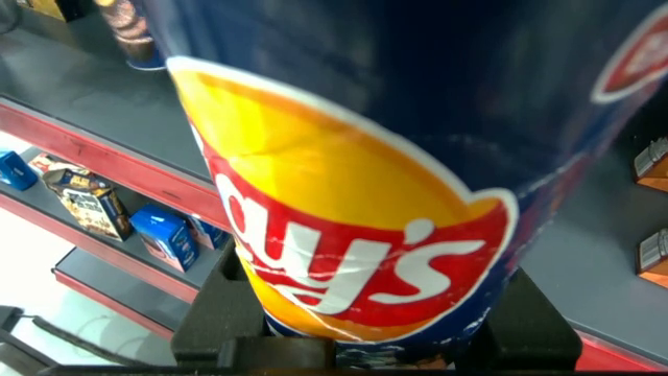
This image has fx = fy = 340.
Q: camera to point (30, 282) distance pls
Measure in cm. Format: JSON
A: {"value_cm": 114.4}
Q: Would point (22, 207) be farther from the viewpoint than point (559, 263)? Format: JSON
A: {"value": true}
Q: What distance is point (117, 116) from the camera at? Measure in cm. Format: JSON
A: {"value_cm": 40.5}
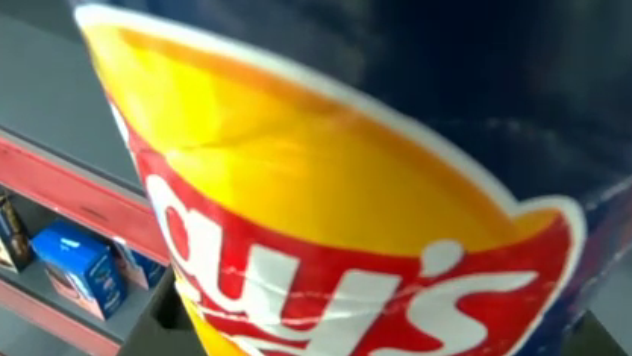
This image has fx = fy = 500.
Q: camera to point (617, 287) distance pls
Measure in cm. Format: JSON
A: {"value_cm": 33.2}
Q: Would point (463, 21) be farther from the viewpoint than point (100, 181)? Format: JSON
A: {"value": false}
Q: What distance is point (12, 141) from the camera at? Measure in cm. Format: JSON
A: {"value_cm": 39.5}
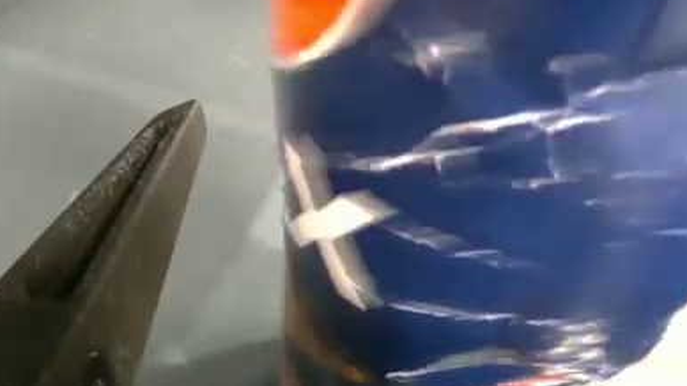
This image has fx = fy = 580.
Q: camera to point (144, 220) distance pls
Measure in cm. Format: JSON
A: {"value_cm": 9.5}
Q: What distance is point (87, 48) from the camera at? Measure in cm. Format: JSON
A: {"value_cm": 29.4}
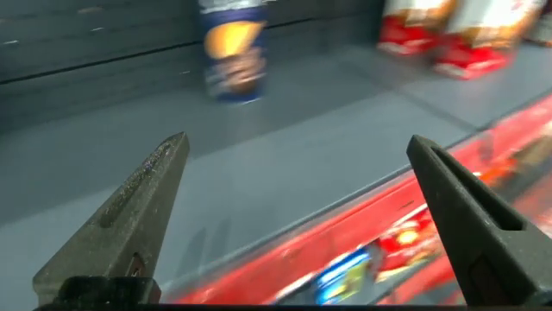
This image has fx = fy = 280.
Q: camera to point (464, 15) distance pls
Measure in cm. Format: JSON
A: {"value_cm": 42.2}
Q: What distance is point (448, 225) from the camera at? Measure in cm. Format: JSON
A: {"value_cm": 9.4}
